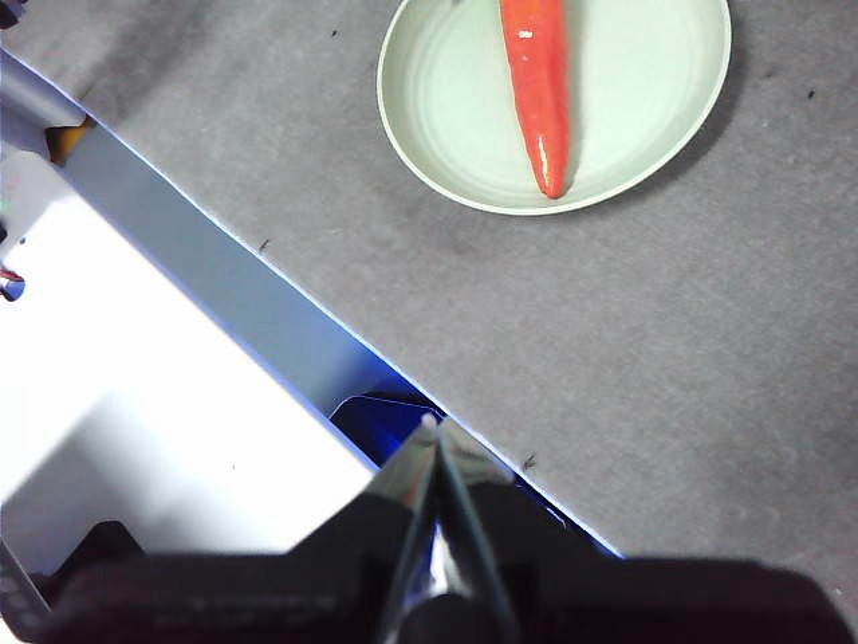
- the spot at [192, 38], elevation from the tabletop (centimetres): 0.0
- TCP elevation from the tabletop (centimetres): 19.5
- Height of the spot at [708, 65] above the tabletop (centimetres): 1.8
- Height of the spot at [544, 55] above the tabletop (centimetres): 3.3
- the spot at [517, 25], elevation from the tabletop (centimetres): 3.6
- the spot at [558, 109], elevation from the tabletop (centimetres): 2.4
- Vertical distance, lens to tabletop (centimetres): 32.6
